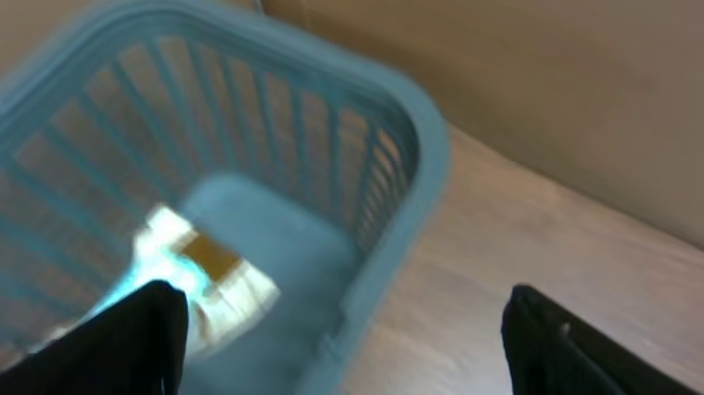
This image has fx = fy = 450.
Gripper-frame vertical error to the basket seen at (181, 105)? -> 8.7 cm down
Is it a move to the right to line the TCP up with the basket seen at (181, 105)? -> no
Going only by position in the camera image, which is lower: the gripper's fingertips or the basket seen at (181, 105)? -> the gripper's fingertips
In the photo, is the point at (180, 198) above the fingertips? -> yes
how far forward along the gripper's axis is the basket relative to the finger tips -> about 34.5 cm
